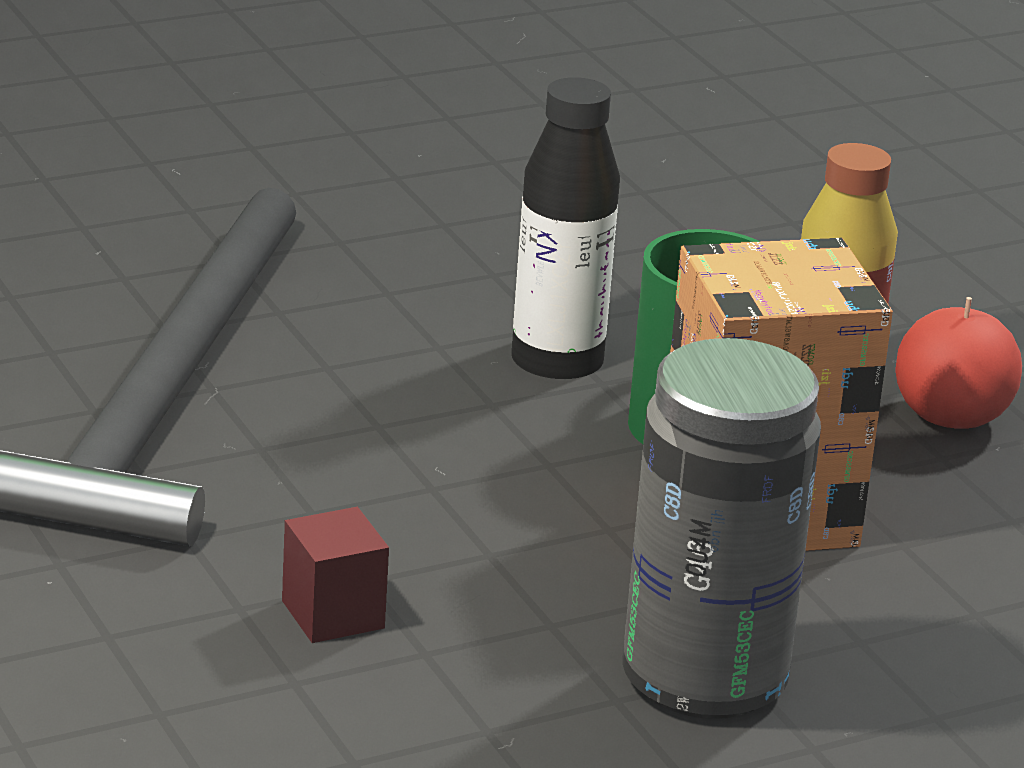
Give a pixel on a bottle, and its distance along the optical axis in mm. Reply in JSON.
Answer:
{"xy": [567, 236], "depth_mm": 1561}

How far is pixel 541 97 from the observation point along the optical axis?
1.885 metres

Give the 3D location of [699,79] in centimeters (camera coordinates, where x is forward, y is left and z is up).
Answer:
(192.1, -11.0, 17.8)

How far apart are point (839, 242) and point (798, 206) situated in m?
0.309

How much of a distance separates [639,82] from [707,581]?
64.4cm

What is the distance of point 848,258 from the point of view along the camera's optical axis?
146.2cm

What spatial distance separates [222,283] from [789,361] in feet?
1.266

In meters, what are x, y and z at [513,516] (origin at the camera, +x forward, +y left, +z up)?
(1.487, -0.001, -0.060)

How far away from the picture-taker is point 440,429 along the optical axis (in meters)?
1.550

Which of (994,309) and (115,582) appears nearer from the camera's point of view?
(115,582)

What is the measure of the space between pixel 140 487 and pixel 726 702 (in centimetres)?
28.0

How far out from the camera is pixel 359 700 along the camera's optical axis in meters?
1.354

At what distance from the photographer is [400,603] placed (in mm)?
1419

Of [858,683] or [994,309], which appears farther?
[994,309]

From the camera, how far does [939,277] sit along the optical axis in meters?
1.720

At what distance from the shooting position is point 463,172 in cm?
179.3

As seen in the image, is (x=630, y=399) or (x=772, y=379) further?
(x=630, y=399)

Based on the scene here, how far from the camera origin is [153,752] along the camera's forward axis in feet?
4.312
